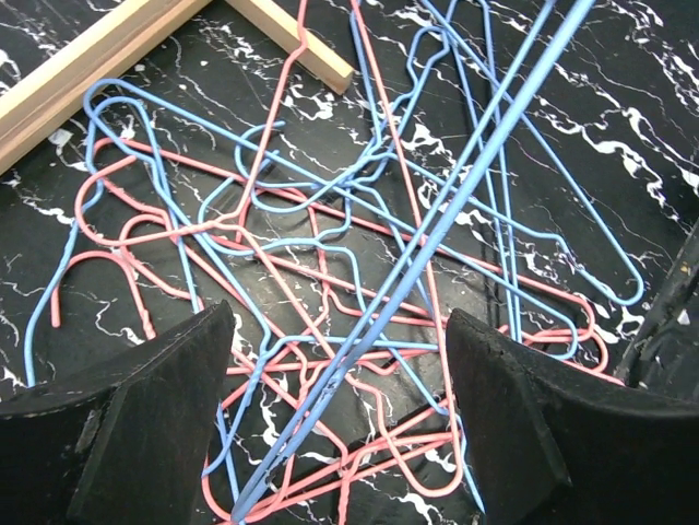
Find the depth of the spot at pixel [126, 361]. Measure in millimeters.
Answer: Around 96 millimeters.
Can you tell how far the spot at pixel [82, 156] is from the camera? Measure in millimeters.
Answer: I'd estimate 311 millimeters.
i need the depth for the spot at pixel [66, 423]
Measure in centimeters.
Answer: Roughly 6.1 centimeters from the viewpoint.
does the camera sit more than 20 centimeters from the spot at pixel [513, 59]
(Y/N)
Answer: Y.
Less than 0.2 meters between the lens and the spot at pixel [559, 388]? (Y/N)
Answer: Y.
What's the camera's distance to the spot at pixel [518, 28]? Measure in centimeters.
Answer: Roughly 39.4 centimeters from the viewpoint.
